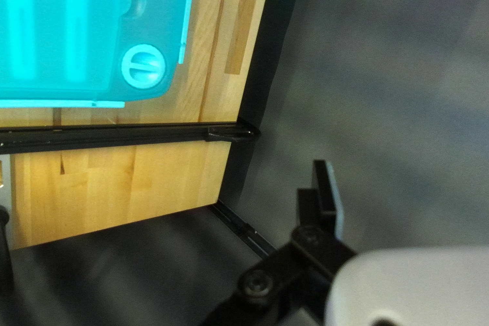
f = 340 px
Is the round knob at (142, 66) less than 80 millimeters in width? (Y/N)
Y.
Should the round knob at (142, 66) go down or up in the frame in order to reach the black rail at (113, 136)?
down
